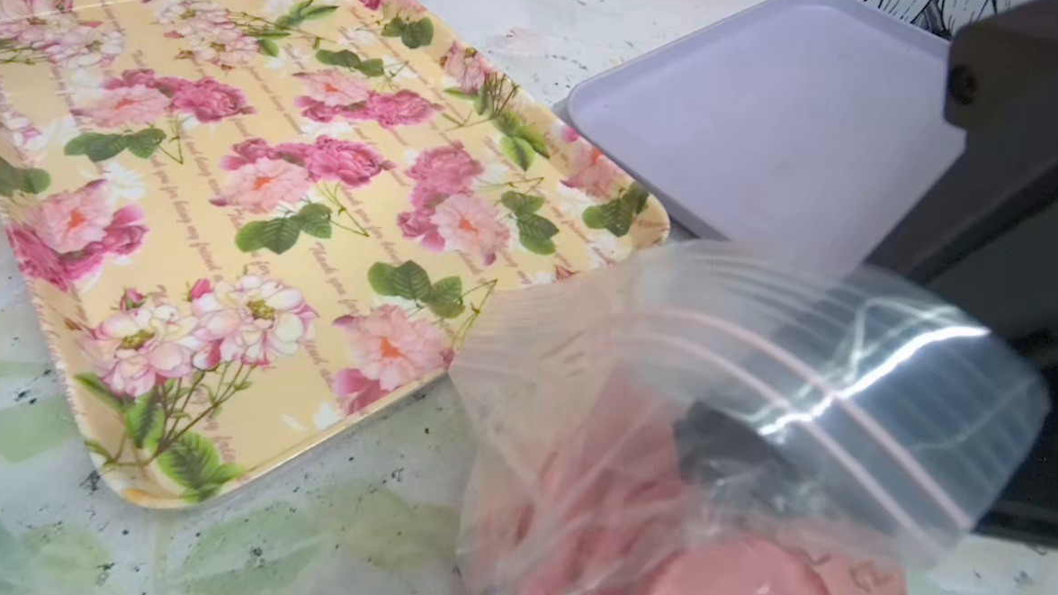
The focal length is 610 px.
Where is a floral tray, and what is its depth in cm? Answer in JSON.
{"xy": [277, 183], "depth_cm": 24.6}
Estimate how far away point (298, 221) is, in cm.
23.5
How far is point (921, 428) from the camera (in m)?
0.076
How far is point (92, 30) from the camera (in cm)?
30.2
